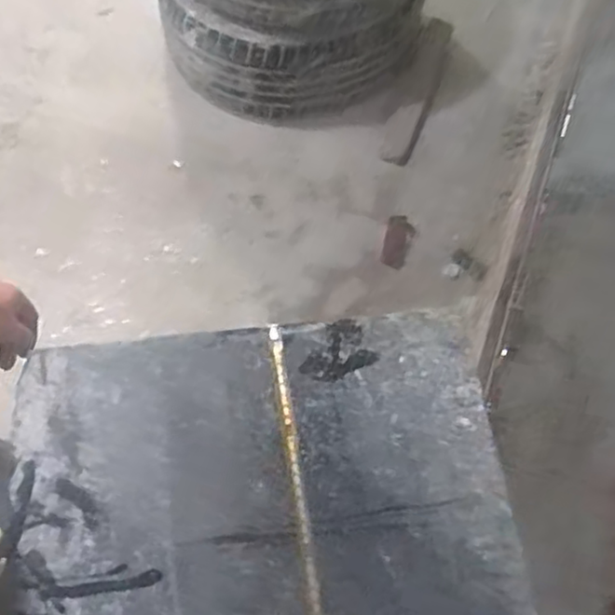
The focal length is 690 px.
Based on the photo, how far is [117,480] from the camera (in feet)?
1.83

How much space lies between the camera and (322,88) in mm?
1625

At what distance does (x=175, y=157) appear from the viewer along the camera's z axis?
1.72 m

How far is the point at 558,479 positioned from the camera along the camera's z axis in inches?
23.00

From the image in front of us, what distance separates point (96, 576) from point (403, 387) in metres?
0.30

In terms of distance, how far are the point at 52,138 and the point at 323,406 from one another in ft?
4.57

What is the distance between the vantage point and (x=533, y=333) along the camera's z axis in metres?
0.64

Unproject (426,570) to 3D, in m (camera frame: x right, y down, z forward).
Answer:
(0.090, 0.204, 0.533)

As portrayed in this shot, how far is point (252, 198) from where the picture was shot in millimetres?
1682

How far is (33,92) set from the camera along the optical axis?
174.2 centimetres

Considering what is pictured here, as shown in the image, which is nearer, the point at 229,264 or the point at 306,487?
the point at 306,487

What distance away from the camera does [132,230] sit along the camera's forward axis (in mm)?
1586

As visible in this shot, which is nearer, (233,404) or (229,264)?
(233,404)

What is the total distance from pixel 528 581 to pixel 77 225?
1346mm

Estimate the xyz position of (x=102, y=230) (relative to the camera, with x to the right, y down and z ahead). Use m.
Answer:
(-0.485, -0.179, 1.583)

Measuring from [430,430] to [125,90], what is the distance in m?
1.52

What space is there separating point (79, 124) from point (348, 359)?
4.596ft

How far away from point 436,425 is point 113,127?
56.13 inches

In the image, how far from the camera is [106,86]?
183.0cm

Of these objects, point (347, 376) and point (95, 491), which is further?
point (347, 376)

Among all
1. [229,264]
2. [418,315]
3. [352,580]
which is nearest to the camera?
[352,580]

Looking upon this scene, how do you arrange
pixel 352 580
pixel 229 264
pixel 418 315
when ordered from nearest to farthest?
1. pixel 352 580
2. pixel 418 315
3. pixel 229 264

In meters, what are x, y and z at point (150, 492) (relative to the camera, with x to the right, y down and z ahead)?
(-0.131, 0.153, 0.550)
